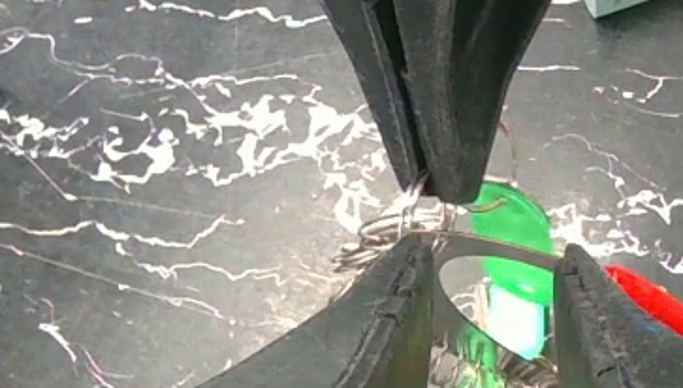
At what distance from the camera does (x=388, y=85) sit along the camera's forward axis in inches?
6.14

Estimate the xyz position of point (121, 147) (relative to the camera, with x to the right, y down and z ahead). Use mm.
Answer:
(-106, -24, 432)

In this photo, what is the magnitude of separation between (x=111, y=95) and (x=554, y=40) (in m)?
0.231

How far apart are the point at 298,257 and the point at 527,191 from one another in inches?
4.11

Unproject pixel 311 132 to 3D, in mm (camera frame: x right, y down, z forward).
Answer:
(-13, -29, 398)

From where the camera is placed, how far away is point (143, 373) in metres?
0.367

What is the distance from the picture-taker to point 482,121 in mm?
167

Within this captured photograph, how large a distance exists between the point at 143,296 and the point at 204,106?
0.100 metres

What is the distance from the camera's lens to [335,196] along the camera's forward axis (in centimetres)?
37.7

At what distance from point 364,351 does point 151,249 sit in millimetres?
316

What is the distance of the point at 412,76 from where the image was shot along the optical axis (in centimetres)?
15.0

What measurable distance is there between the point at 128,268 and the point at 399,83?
0.266 m

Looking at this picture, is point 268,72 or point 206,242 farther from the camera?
point 268,72

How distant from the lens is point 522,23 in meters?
0.169

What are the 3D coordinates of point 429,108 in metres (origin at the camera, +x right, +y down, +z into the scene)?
(0.017, -0.016, 0.154)

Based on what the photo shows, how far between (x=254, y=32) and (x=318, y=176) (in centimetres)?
10.1

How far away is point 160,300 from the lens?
38.1cm

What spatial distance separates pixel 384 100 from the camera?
0.525 feet

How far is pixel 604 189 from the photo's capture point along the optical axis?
334 mm
